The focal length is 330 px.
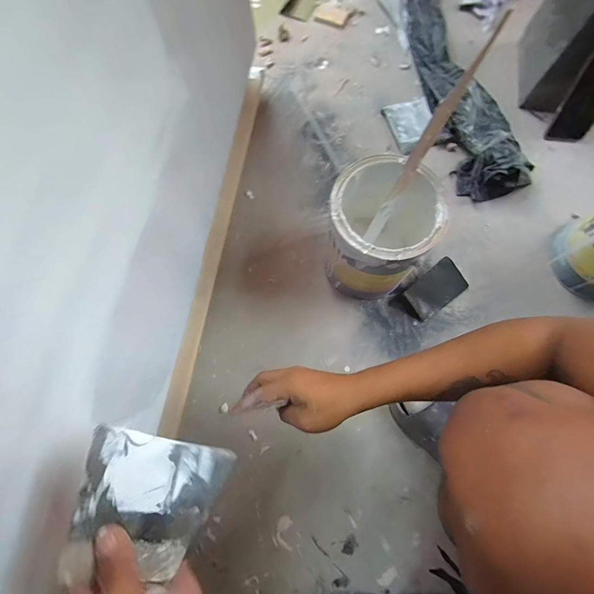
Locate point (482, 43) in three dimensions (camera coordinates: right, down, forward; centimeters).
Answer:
(48.7, -66.7, 87.0)

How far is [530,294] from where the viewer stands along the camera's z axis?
0.63 meters

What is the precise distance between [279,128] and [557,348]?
0.68 meters

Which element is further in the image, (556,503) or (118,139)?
(118,139)

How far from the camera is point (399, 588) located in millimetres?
529

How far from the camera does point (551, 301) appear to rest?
2.031ft

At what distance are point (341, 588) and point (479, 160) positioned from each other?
2.717ft

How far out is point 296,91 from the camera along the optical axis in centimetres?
77.8

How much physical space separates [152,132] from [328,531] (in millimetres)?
639

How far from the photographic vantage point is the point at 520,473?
17.8 cm

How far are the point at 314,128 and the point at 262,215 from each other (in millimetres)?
247

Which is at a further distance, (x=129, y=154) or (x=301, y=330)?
(x=301, y=330)

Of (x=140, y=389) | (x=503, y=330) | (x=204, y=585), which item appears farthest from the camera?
(x=204, y=585)

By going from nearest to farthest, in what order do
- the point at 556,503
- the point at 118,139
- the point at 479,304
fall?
the point at 556,503 < the point at 118,139 < the point at 479,304

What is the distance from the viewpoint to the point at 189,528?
26.6 centimetres

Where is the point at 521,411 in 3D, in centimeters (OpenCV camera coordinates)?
(14.1, 7.2, 20.8)

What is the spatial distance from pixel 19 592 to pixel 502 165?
885 mm

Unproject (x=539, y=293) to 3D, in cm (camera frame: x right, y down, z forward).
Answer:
(46.0, -0.7, 62.7)

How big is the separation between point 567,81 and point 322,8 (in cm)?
60.0

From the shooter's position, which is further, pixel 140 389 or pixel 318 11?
pixel 318 11

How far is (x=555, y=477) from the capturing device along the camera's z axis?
17.1 cm

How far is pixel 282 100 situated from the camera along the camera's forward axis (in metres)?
0.77

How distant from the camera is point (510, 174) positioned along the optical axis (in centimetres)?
64.4
